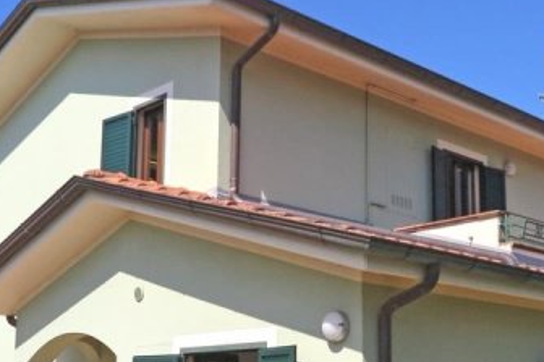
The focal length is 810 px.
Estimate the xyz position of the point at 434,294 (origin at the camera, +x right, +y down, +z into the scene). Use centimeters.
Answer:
(147, 103, 715)

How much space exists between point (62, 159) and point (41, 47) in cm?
174

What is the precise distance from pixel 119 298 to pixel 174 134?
2.41 m

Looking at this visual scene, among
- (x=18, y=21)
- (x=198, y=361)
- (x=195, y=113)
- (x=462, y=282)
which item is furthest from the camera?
(x=18, y=21)

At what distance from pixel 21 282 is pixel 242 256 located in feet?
12.8

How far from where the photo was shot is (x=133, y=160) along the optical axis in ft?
36.7

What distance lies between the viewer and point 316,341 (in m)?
6.84

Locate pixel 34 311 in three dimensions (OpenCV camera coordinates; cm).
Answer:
(-302, 168, 1045)

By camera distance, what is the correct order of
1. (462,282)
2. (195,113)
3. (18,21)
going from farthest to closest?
1. (18,21)
2. (195,113)
3. (462,282)

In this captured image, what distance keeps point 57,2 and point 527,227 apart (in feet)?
24.5

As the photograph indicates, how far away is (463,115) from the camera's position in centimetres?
1274

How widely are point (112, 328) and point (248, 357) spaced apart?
2.67 metres

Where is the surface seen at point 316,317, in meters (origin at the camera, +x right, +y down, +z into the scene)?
(0.38, 1.18, 6.87)

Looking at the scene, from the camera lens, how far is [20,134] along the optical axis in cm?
1437

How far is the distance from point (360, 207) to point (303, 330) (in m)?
4.45

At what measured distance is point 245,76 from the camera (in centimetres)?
1048

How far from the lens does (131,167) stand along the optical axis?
1116cm

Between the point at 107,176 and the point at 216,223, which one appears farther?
the point at 107,176

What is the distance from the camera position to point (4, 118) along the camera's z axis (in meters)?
15.0

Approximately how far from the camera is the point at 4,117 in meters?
15.0

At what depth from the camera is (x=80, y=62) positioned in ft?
41.7

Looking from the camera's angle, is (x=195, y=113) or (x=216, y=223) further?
(x=195, y=113)

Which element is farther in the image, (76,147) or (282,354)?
(76,147)
